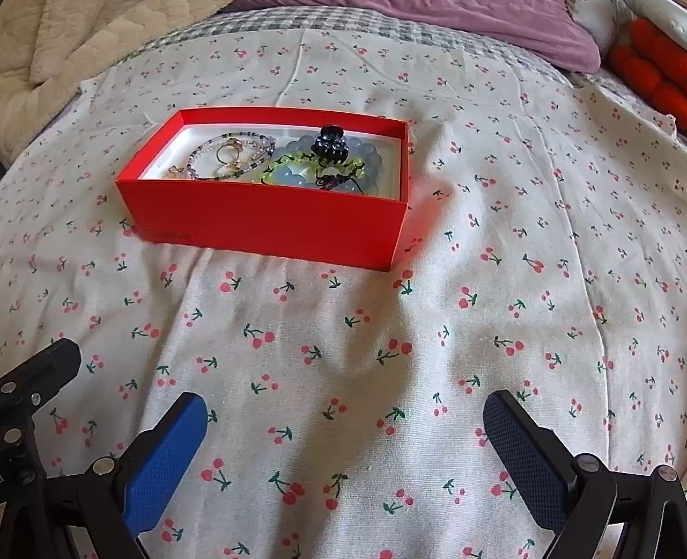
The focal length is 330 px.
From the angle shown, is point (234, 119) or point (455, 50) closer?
point (234, 119)

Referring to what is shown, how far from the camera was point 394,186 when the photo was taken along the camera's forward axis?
18.9cm

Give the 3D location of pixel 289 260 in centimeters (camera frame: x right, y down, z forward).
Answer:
(-3.4, -1.2, 20.3)

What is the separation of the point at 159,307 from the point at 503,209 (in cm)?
25.7

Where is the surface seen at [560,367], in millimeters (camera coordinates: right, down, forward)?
(132, 51, 164)

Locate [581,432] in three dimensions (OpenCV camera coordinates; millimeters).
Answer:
(139, 87, 141)

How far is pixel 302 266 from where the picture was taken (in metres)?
0.20

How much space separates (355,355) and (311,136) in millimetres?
153

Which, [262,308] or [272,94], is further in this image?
[272,94]

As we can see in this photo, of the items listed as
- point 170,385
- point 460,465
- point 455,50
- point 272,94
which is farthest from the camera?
point 455,50

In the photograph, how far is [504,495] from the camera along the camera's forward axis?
126 mm

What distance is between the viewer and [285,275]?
0.20 m

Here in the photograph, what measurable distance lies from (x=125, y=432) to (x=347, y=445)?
12.1cm

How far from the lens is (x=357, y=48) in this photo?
1.116 feet

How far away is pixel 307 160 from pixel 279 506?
0.20 metres

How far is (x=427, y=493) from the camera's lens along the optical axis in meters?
0.12

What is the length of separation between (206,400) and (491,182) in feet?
0.87

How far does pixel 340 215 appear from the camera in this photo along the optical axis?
16.9 centimetres

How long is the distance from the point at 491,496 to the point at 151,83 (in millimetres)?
562

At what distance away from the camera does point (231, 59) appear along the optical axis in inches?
13.62

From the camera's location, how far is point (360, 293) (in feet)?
0.63

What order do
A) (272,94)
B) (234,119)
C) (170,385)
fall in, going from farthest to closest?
(272,94)
(234,119)
(170,385)

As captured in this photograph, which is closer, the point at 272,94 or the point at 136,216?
the point at 136,216
